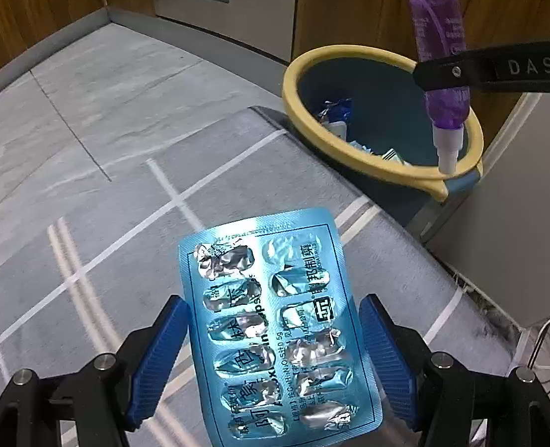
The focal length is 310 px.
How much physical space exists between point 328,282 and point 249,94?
28.28 inches

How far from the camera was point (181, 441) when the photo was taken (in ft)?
0.57

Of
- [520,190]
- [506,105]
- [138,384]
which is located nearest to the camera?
[138,384]

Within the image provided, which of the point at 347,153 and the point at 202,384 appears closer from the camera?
the point at 202,384

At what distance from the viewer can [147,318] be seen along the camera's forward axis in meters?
0.22

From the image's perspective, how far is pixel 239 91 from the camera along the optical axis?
74.1 cm

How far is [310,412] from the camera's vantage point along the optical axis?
0.10 m

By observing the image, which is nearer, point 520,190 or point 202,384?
point 202,384

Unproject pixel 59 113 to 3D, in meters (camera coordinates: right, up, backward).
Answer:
(-0.646, 0.334, -0.708)

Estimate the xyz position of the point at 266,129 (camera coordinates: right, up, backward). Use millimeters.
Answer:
(-10, 105, -328)

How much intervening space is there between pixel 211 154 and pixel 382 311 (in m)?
0.26

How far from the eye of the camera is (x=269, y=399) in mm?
98

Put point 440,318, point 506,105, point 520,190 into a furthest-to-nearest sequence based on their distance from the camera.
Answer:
1. point 506,105
2. point 520,190
3. point 440,318

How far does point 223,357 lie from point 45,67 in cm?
140.3

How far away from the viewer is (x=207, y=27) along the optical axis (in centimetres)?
70.2

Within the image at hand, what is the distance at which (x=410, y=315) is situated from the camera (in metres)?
0.23

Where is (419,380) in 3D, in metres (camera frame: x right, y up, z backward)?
(0.037, -0.040, -0.064)

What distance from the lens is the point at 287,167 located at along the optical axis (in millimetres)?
301

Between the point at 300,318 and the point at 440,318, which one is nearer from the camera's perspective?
the point at 300,318

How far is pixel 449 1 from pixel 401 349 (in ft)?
0.59

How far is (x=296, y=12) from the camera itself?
50.1 cm

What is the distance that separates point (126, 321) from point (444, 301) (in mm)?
272

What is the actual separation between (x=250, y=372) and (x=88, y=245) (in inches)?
8.88
